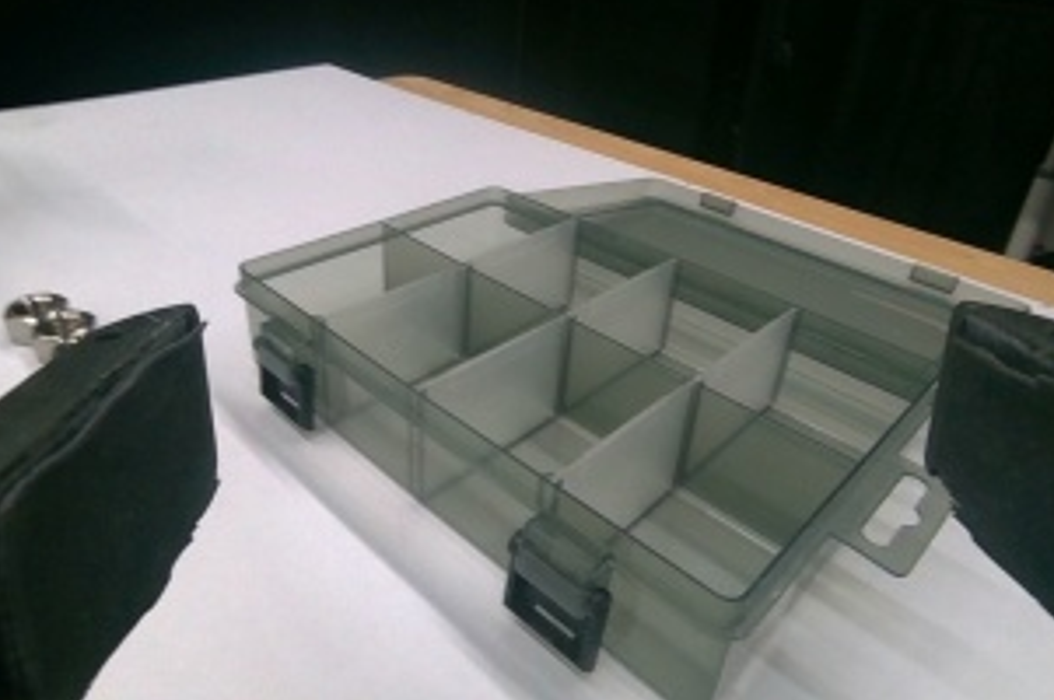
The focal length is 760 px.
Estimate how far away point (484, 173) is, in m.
0.47
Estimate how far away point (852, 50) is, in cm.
183.6
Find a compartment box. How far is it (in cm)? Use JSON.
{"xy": [628, 376], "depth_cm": 23.2}
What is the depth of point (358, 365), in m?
0.22
